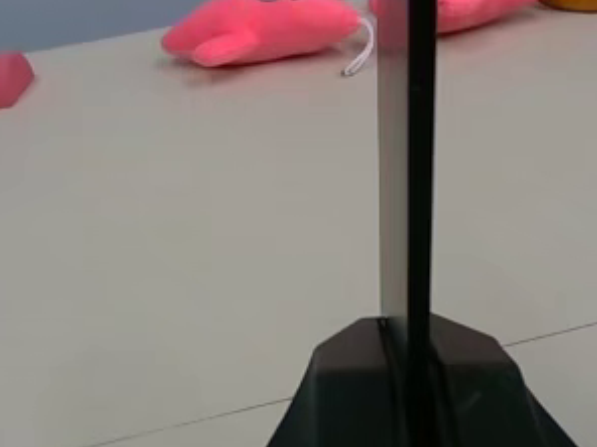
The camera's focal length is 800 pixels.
The point at [140, 441] is at a depth of twenty-two centimetres.
Seen from the camera, the point at [279, 101] lies at a depth of forty-four centimetres.
Relative to the camera, the point at [309, 17] sits at a depth of forty-seven centimetres.
The depth of the point at [190, 49] exceeds that of the point at [226, 397] by twenty-five centimetres.
Seen from the camera, the point at [547, 33] lies at a depth of forty-eight centimetres.
The point at [120, 419] has a depth from the camera of twenty-three centimetres.
